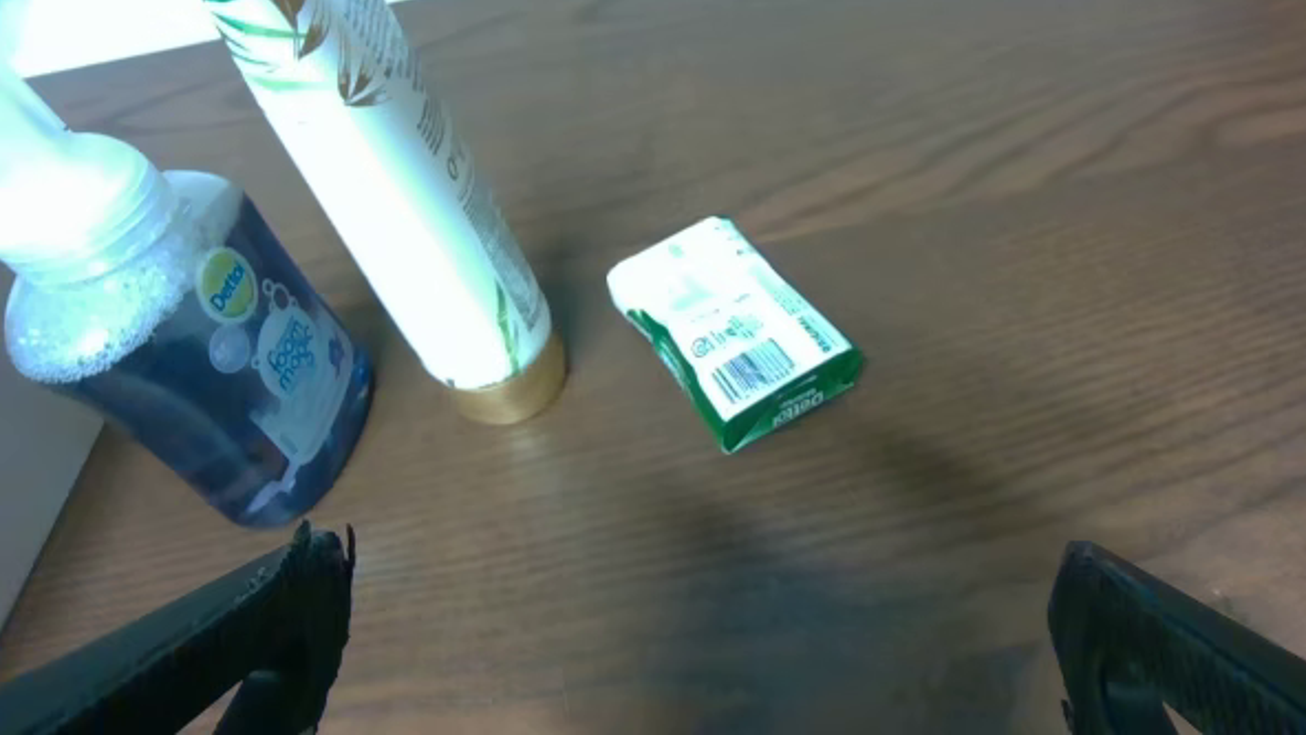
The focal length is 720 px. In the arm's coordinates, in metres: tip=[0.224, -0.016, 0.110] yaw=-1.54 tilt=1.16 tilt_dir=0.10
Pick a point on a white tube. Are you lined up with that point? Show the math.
White tube: pixel (398, 186)
Going straight down, the gripper lands: below the picture
Error right in the picture ≈ -0.082 m
Error up in the picture ≈ 0.118 m
Picture right, in the arm's axes = (cos(yaw), sin(yaw)) = (cos(-1.54), sin(-1.54)) = (0.031, -1.000)
Picture up, in the arm's axes = (-sin(yaw), cos(yaw)) = (1.000, 0.031)
Move = error right × picture right + error up × picture up = -0.082 × (0.031, -1.000) + 0.118 × (1.000, 0.031) = (0.115, 0.086) m
Target = tip + move = (0.224, -0.016) + (0.115, 0.086) = (0.339, 0.070) m
Length of the move = √(0.115² + 0.086²) = 0.144 m
Lined up (within 0.02 m)? 0.144 ≥ 0.02, so no
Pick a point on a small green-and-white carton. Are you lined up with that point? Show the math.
Small green-and-white carton: pixel (737, 338)
Going straight down, the gripper lands: below the picture
Error right in the picture ≈ -0.001 m
Error up in the picture ≈ 0.123 m
Picture right, in the arm's axes = (cos(yaw), sin(yaw)) = (cos(-1.54), sin(-1.54)) = (0.031, -1.000)
Picture up, in the arm's axes = (-sin(yaw), cos(yaw)) = (1.000, 0.031)
Move = error right × picture right + error up × picture up = -0.001 × (0.031, -1.000) + 0.123 × (1.000, 0.031) = (0.123, 0.005) m
Target = tip + move = (0.224, -0.016) + (0.123, 0.005) = (0.347, -0.011) m
Length of the move = √(0.123² + 0.005²) = 0.123 m
Lined up (within 0.02 m)? 0.123 ≥ 0.02, so no
